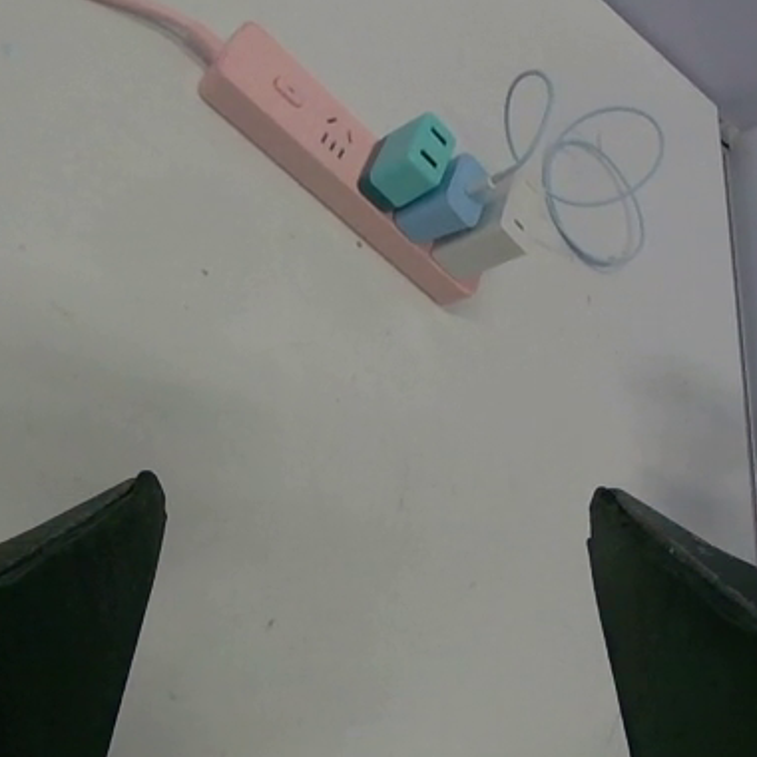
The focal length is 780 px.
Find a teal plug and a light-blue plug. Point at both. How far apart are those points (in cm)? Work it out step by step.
Teal plug: at (411, 162), depth: about 41.0 cm
Light-blue plug: at (451, 212), depth: about 43.2 cm
Difference in the image plane: about 3.1 cm
Depth difference = 43.2 - 41.0 = 2.2 cm
Total distance = sqrt(difference in the image plane^2 + depth difference^2) = sqrt(3.1^2 + 2.2^2) = 3.8 cm
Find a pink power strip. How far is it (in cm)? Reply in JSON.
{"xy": [255, 84], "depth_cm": 40.4}
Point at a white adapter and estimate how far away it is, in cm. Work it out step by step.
Pixel: (503, 234)
Edge pixels: (480, 219), (516, 256)
Apparent span = sqrt((516 - 480)^2 + (256 - 219)^2) = 52 px
Physical span: about 3.0 cm
Depth = focal length * physical span / apparent span = 780 * 3.0 / 52 = 45.0 cm
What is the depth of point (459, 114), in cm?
55.9
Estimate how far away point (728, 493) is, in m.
0.74
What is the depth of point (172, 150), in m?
0.40
